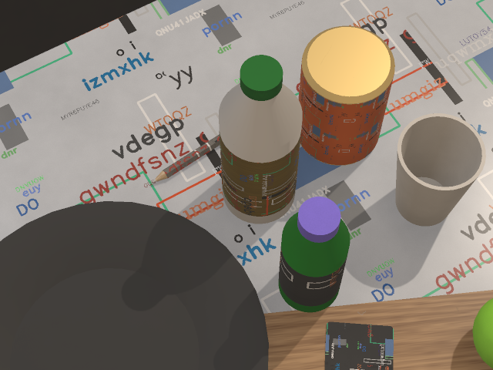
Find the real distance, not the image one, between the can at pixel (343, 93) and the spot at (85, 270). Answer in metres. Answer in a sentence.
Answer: The 3D distance between the can at pixel (343, 93) and the spot at (85, 270) comes to 0.256 m.
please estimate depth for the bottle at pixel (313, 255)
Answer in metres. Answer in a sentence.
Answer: The bottle at pixel (313, 255) appears at a camera distance of 0.698 m.
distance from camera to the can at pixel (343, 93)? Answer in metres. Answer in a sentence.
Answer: In camera coordinates, the can at pixel (343, 93) has a depth of 0.753 m.
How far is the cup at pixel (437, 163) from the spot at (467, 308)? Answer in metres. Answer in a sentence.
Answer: Going straight from the cup at pixel (437, 163) to the spot at (467, 308) covers 0.123 m.
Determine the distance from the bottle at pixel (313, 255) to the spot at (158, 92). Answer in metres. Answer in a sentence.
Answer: distance from the bottle at pixel (313, 255) to the spot at (158, 92) is roughly 0.263 m
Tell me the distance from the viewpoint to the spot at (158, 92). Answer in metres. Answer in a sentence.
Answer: The spot at (158, 92) is at a depth of 0.884 m.
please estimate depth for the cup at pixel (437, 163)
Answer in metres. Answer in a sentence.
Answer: Relative to the camera, the cup at pixel (437, 163) sits at a depth of 0.819 m.
